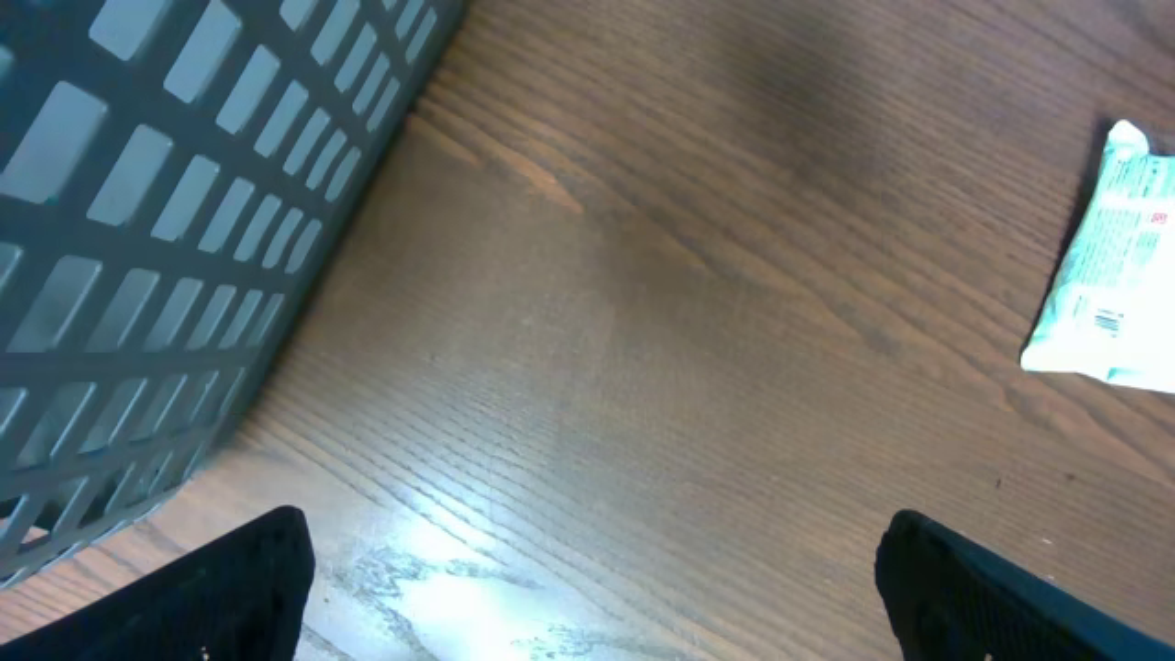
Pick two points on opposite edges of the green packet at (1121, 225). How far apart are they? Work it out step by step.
Physical span ~ 13.2 cm
Edges: (1097, 377), (1137, 129)
Span in the image = sqrt((1137 - 1097)**2 + (377 - 129)**2) = 251 px
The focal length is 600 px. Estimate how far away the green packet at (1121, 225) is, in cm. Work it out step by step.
Distance from the camera = focal length * physical span / span in the image = 600 * 13.2 / 251 = 31.6 cm
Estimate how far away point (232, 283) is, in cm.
21.6
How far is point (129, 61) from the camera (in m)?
0.13
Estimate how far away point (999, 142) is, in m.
0.32
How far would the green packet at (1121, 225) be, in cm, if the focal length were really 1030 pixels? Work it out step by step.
Distance from the camera = focal length * physical span / span in the image = 1030 * 13.2 / 251 = 54.2 cm
